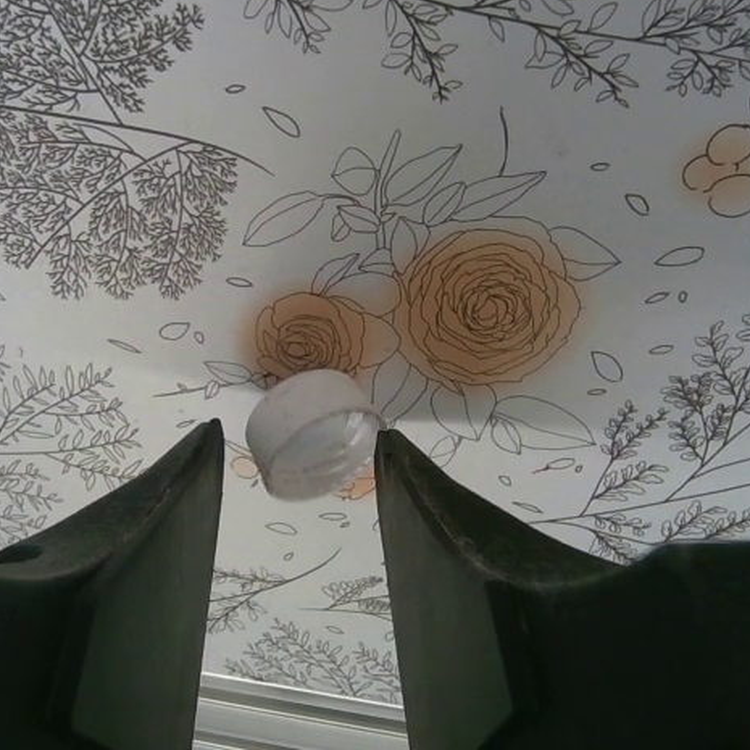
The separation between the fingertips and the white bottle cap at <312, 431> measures 0.008 meters.
